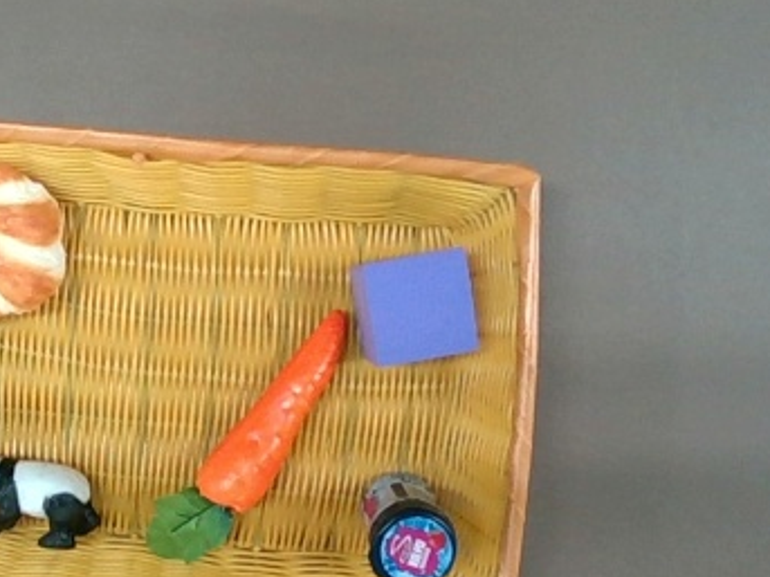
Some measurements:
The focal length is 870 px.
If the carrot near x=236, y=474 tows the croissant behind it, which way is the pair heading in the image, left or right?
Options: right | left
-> right
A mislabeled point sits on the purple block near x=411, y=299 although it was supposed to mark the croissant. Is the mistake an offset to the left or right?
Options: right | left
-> right
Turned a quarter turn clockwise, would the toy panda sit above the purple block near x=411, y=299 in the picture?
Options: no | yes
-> yes
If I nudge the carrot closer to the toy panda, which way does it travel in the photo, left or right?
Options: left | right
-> left
